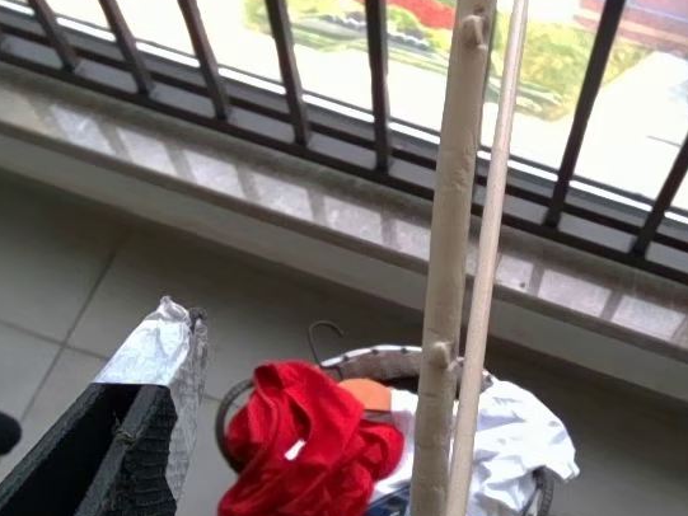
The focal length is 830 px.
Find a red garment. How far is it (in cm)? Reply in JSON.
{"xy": [296, 500], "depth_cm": 93.3}
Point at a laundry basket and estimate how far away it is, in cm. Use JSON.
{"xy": [382, 362], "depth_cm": 109.5}
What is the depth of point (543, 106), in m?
1.00
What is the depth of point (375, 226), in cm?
121.4
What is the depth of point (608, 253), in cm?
114.6
